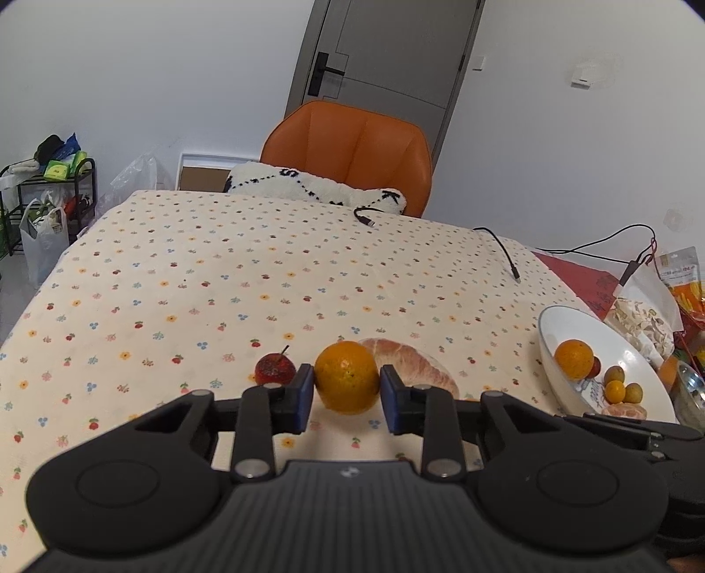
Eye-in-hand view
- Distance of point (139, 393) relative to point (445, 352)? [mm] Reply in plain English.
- Going straight from point (445, 352) to point (139, 393) covers 231 millimetres.
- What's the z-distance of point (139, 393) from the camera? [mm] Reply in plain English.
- Point (139, 393) is at a depth of 158 millimetres.
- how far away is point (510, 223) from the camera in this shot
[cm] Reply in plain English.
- The camera sees point (510, 223) at a depth of 122.8 centimetres.
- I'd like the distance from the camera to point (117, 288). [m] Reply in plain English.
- From the lens, point (117, 288) is about 0.222 metres away.
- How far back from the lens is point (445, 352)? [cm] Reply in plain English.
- The camera sees point (445, 352) at a depth of 26.5 centimetres.
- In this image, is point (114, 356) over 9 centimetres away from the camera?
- yep
